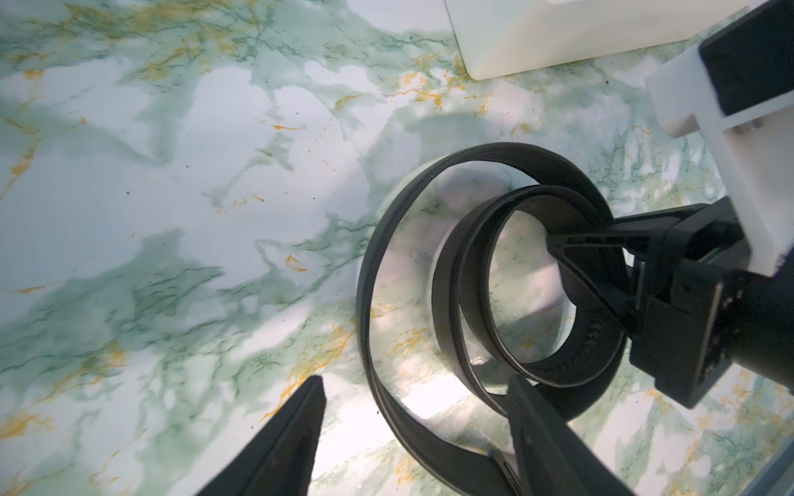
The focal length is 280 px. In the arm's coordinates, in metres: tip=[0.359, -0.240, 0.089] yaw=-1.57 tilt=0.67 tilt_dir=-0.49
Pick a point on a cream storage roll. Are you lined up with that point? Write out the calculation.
Cream storage roll: at (558, 38)
Spot straight below the gripper: (369, 344)
Gap right in the picture ≈ 0.115 m
Gap up in the picture ≈ 0.179 m
Picture right, in the arm's axes = (cos(yaw), sin(yaw)) = (cos(-1.57), sin(-1.57)) = (0.001, -1.000)
Picture up, in the arm's axes = (-sin(yaw), cos(yaw)) = (1.000, 0.001)
Move = gap right · picture right + gap up · picture up = 0.115 · (0.001, -1.000) + 0.179 · (1.000, 0.001) = (0.179, -0.115) m
Goal = tip + move = (0.359, -0.240) + (0.179, -0.115) = (0.538, -0.355) m
Distance to move = √(0.179² + (-0.115)²) = 0.213 m
Lined up (within 0.02 m)? 0.213 ≥ 0.02, so no
